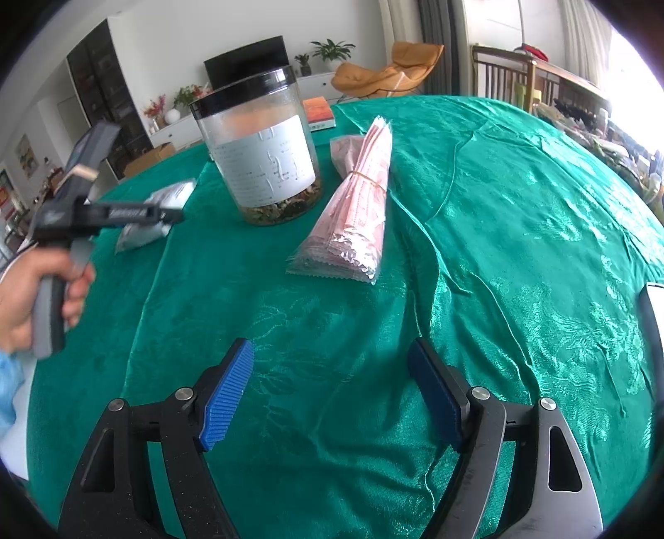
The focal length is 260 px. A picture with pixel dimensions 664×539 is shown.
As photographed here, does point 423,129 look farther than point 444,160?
Yes

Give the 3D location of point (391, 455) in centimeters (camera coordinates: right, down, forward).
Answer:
(2.7, 7.7, 8.7)

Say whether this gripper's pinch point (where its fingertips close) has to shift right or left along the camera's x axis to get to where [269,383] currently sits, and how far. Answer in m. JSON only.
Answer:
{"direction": "left", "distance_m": 0.032}

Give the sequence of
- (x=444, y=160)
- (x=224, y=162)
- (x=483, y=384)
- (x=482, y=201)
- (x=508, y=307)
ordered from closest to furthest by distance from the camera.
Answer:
(x=483, y=384)
(x=508, y=307)
(x=224, y=162)
(x=482, y=201)
(x=444, y=160)

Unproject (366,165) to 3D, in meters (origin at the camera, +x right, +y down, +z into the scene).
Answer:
(0.029, -0.085, 0.185)

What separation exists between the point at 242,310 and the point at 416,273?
109 mm

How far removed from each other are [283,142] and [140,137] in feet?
11.164

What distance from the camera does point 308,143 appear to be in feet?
0.616

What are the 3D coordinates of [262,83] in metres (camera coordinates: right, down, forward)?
(-0.043, -0.122, 0.127)

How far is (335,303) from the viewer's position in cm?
14.5

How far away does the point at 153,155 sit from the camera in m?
2.072

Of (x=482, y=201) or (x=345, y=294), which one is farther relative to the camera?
(x=482, y=201)

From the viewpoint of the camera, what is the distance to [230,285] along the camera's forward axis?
0.168 meters

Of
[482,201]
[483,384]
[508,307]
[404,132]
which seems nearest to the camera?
[483,384]

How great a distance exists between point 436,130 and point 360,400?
1.123 feet

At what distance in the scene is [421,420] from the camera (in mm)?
95

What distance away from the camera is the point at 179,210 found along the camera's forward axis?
242mm

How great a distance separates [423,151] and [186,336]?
0.286m

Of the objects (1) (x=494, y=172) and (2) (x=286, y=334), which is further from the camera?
(1) (x=494, y=172)

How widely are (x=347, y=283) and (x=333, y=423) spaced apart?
0.080 m

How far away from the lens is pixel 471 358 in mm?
108

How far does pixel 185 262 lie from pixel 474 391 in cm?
22.1

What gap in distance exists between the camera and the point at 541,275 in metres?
0.126

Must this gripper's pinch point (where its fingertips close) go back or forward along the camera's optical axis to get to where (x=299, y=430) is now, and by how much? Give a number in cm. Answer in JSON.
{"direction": "back", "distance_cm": 2.7}

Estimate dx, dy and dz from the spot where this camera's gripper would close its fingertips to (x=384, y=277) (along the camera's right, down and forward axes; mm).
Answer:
(32, -35, 20)

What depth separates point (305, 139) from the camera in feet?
0.590

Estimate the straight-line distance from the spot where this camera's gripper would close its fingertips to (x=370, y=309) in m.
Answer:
0.029
